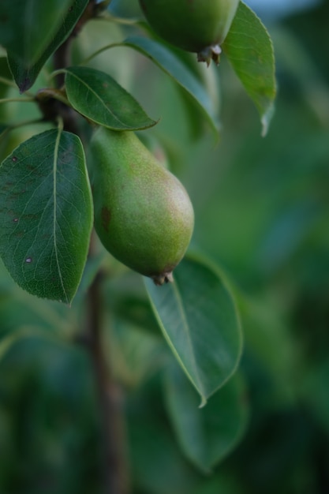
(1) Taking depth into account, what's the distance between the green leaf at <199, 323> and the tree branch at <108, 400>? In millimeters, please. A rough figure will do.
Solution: approximately 136 mm
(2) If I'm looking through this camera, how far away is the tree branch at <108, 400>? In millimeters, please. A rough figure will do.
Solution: approximately 633 mm
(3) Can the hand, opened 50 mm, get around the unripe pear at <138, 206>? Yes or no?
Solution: yes
